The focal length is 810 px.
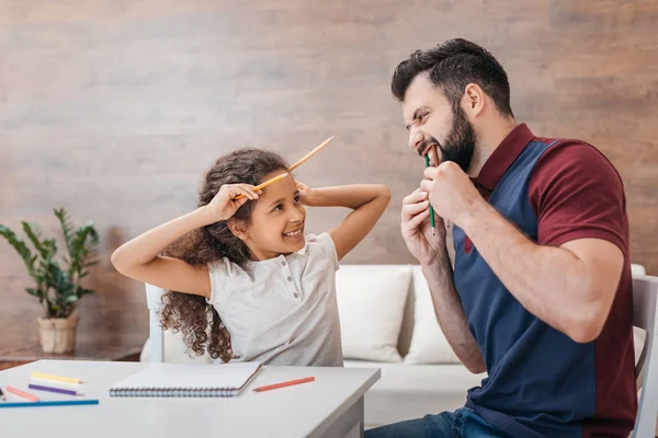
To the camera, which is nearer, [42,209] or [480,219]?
[480,219]

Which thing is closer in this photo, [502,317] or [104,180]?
[502,317]

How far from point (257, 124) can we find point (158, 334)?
6.65 feet

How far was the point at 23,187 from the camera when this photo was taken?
168 inches

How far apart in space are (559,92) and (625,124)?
1.04 feet

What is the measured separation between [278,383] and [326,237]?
77 cm

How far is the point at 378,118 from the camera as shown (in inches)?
150

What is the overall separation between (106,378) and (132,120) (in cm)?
271

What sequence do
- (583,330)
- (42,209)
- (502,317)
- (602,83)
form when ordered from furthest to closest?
(42,209), (602,83), (502,317), (583,330)

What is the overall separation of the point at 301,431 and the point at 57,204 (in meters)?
3.39

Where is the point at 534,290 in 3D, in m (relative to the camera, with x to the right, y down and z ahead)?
(0.32, 0.11, 1.27)

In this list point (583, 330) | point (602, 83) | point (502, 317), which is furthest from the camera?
point (602, 83)

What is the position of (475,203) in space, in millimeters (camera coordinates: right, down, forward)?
(251, -27, 1387)

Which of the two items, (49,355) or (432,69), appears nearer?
(432,69)

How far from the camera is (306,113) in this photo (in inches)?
153

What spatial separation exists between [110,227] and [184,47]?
988 millimetres

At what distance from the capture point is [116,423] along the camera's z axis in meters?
1.23

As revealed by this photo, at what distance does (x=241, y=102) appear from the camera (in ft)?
13.0

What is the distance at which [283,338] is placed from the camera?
1957 millimetres

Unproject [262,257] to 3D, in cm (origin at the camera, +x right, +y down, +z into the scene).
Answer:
(-17, 10, 212)

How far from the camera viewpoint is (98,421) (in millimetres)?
1250

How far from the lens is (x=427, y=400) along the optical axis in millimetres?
2779

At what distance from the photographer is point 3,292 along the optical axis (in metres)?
4.30
